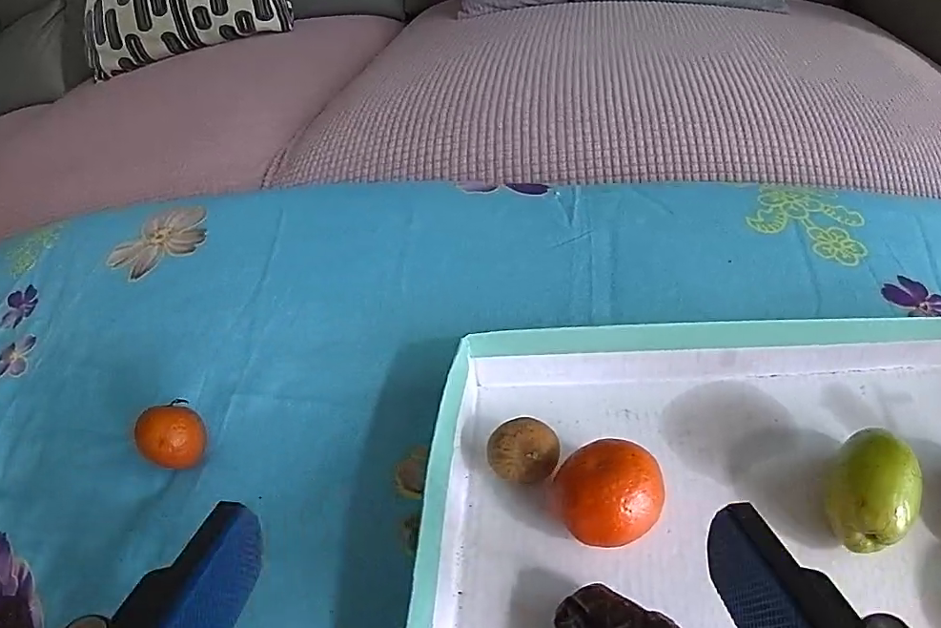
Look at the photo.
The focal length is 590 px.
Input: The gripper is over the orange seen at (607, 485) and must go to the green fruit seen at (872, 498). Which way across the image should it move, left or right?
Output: right
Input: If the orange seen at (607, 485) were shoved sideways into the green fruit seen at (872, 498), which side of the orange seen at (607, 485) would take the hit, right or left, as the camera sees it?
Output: right
